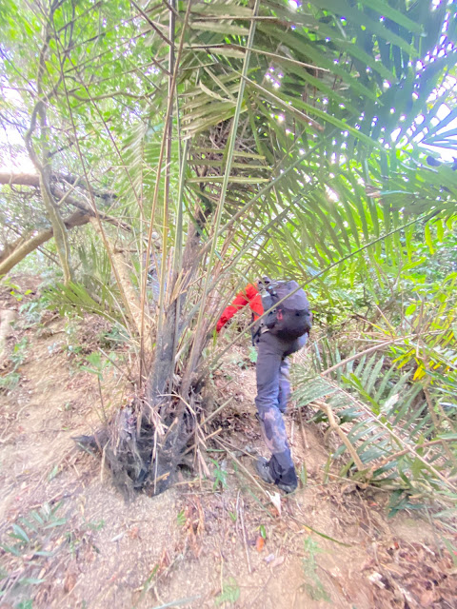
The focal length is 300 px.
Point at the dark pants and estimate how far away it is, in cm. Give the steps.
Location: (276, 399)
Endpoints: (272, 334), (278, 481)
Size in the image = sqrt((278 - 272)^2 + (481 - 334)^2) = 147 px
Actual size ≈ 106.5 cm
Distance from the camera = focal length * actual size / size in the image = 300 * 106.5 / 147 = 217.3 cm
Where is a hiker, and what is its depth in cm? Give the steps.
Location: (273, 364)
Endpoints: (268, 277), (283, 490)
Size in the image = sqrt((283 - 268)^2 + (490 - 277)^2) = 214 px
Actual size ≈ 151.2 cm
Distance from the camera = focal length * actual size / size in the image = 300 * 151.2 / 214 = 212.0 cm
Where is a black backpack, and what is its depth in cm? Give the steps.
Location: (287, 310)
Endpoints: (275, 282), (297, 338)
Size in the image = sqrt((297 - 275)^2 + (338 - 282)^2) = 60 px
Actual size ≈ 42.0 cm
Distance from the camera = focal length * actual size / size in the image = 300 * 42.0 / 60 = 210.0 cm
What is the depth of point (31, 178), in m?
2.900
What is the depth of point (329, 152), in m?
1.262
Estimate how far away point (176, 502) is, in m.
1.634
